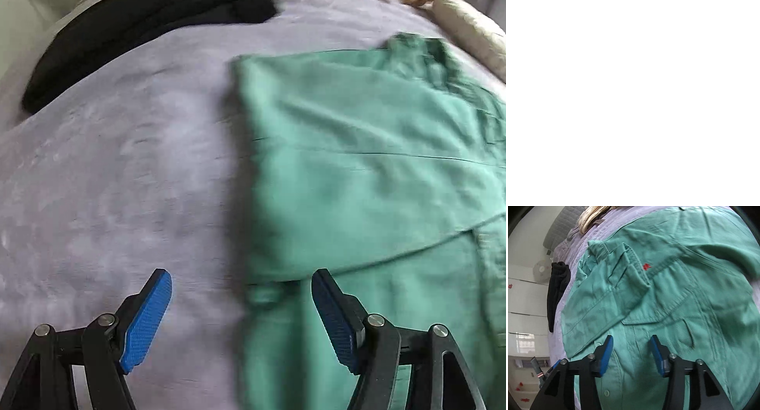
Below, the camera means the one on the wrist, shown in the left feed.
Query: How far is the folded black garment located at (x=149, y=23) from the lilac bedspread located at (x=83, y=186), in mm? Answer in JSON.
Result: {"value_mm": 244}
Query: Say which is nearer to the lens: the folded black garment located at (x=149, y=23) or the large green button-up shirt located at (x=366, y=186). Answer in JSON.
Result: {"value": "large green button-up shirt"}
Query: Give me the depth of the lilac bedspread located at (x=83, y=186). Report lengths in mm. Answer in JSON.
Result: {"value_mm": 155}
